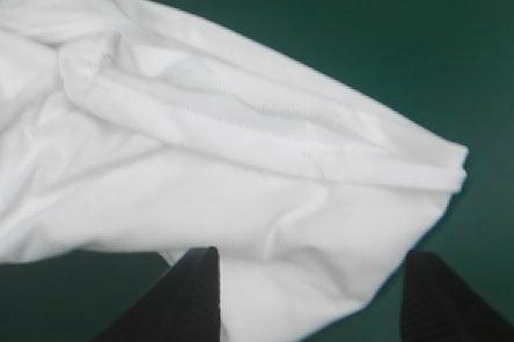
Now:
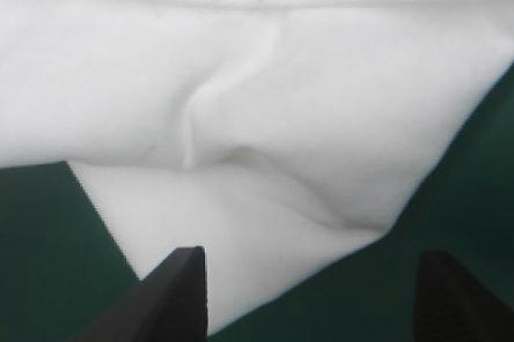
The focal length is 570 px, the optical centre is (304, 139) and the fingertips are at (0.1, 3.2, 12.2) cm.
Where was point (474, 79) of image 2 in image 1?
[420, 226]
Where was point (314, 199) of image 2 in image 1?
[330, 281]
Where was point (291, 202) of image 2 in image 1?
[316, 283]
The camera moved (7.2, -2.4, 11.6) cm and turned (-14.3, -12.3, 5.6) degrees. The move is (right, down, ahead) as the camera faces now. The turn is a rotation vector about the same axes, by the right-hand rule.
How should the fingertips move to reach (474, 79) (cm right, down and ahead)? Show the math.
Match in image 1: (420, 226)
Lens distortion: small
With the camera's turn undone = (420, 226) rotated by (14.3, 12.3, -5.6) degrees = (556, 65)
Disparity in x = 556 - 474 = 82 px
Pixels from centre = 556 - 304 = 252 px
Depth = (focal length * move right - pixels from centre * move ahead) / disparity = (570 * 7.2 - 252 * 11.6) / 82 = (4104 - 2923.2) / 82 = 1180.8 / 82 = 14.4 cm
Right of the camera = (x - centre x) * depth / focal length = (474 - 304) * 14.4 / 570 = 4.3 cm
Down from the camera = (y - centre y) * depth / focal length = (79 - 139) * 14.4 / 570 = -1.5 cm
Offset = (right, down, depth) - fingertips = (4.3, -1.5, 14.4) - (0.1, 3.2, 12.2) = (4.2, -4.7, 2.2) cm
Between the fingers? no
